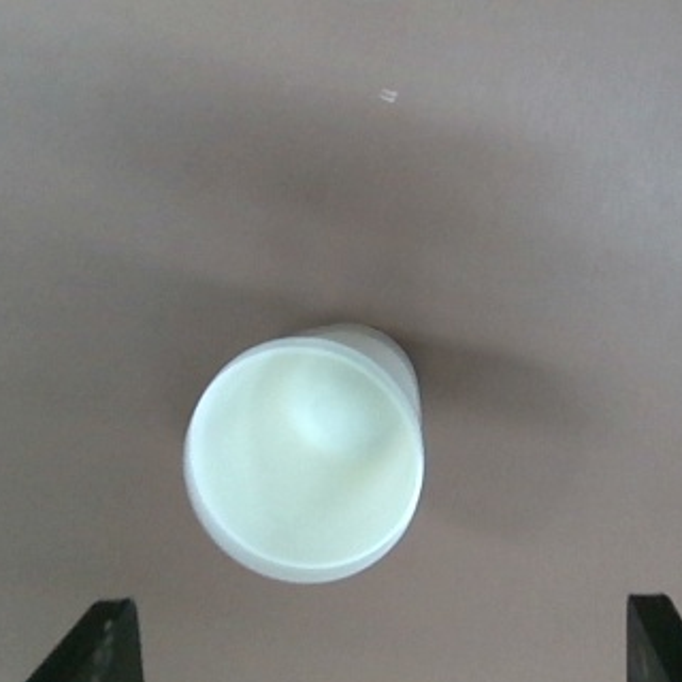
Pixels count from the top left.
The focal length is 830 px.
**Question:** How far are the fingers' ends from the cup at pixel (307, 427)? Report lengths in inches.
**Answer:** 7.0 in

